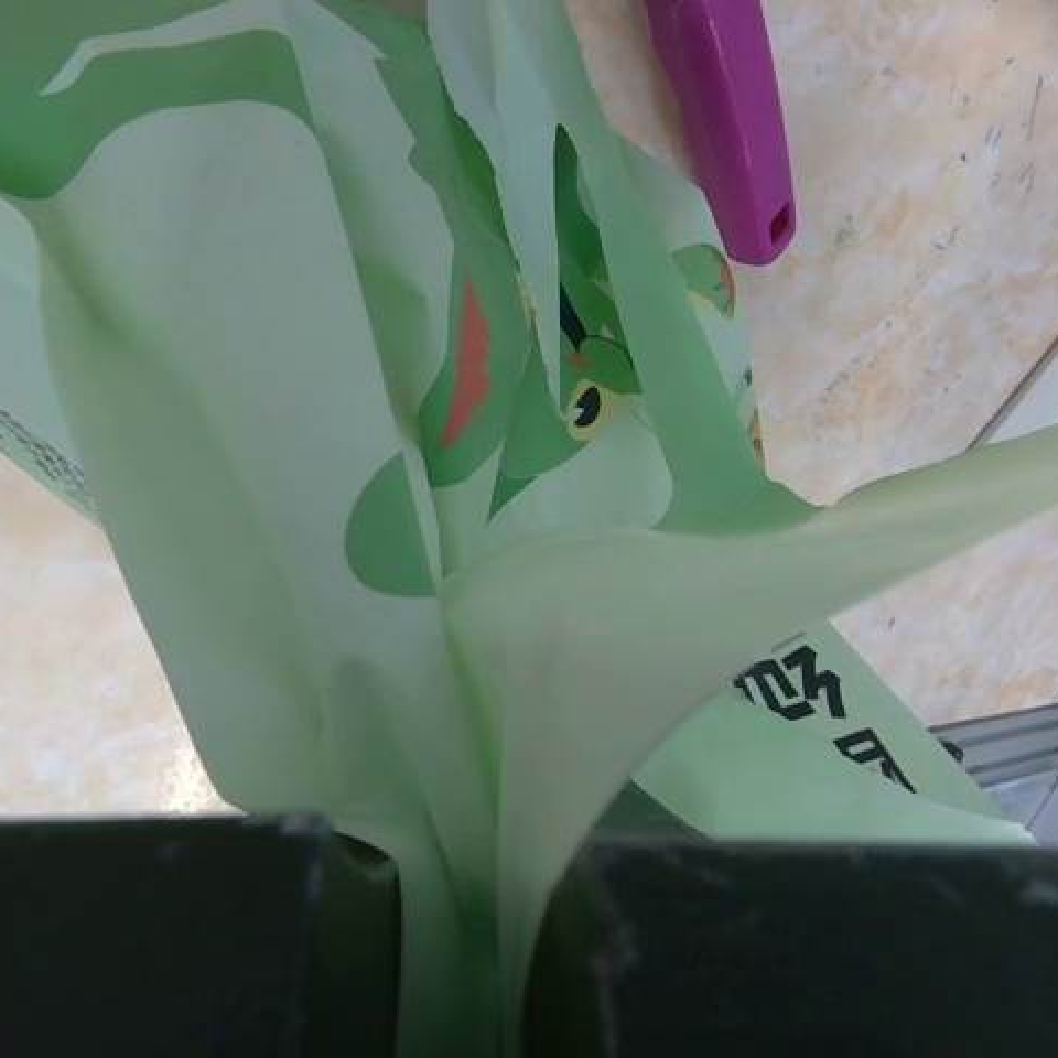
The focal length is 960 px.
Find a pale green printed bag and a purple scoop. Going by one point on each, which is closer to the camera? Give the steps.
Pale green printed bag: pixel (263, 243), depth ≈ 13.7 cm
Purple scoop: pixel (754, 230), depth ≈ 29.8 cm
Compare the depths: 13.7 < 29.8
Answer: pale green printed bag
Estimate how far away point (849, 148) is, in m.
0.33
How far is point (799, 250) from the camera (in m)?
0.35
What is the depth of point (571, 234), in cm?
18.6
